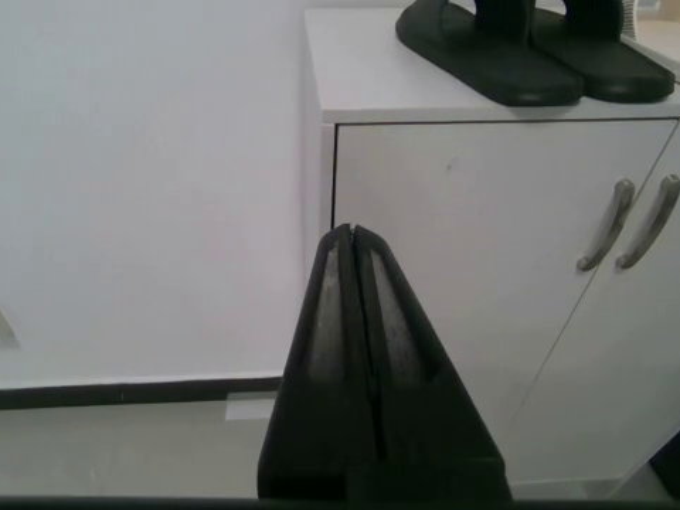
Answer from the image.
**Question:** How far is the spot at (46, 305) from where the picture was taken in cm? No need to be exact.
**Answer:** 67 centimeters

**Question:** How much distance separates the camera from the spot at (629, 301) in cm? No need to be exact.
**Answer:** 43 centimeters

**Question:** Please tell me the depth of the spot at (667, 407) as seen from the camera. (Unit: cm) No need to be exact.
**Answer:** 57 centimeters

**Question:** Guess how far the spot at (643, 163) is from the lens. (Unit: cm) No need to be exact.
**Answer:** 34 centimeters

